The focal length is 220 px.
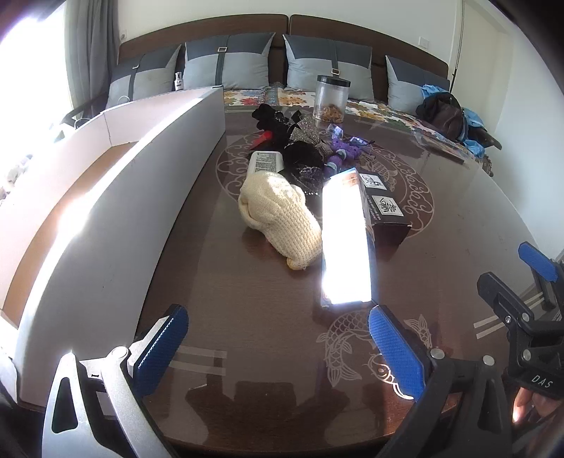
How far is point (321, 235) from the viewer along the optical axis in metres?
0.190

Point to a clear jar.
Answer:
(331, 99)

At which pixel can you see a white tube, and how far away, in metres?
(264, 163), 0.279 metres

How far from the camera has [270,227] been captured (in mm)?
193

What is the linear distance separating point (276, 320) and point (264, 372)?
0.043m

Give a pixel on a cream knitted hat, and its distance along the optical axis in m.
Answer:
(280, 217), 0.187 m

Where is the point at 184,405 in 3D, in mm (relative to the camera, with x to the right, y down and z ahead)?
(-65, 115, 113)

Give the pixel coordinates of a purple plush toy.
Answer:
(344, 153)

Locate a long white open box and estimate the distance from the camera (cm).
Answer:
[116, 197], 11.8 cm

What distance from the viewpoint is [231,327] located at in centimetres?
15.6

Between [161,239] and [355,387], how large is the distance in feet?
0.704

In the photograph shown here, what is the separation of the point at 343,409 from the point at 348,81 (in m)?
0.594

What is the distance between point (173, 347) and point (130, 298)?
0.269ft

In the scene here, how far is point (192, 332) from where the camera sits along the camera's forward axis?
151 millimetres

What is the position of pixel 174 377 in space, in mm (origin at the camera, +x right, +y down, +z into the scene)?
(-76, 98, 126)

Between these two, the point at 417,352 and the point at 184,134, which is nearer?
the point at 417,352

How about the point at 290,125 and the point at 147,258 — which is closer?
the point at 147,258

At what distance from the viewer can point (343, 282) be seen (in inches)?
5.93

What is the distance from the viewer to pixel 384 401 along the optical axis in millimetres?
118

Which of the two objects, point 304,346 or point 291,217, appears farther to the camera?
point 291,217

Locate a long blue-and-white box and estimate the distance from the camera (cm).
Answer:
[345,243], 16.6 cm

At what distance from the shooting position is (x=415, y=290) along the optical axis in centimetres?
18.2

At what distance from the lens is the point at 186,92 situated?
0.311 metres
